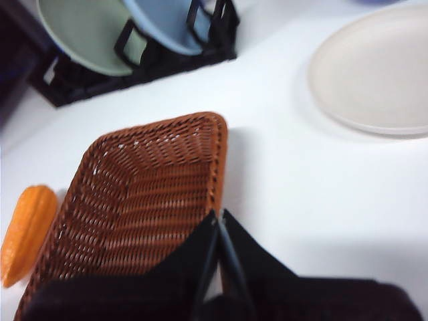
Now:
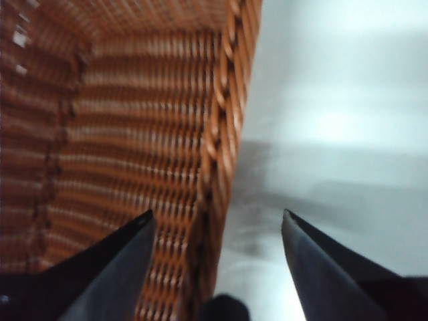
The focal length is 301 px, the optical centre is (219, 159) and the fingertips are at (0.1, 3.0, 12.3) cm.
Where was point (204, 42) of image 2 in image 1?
[201, 167]
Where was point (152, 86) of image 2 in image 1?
[171, 191]
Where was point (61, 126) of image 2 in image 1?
[111, 221]
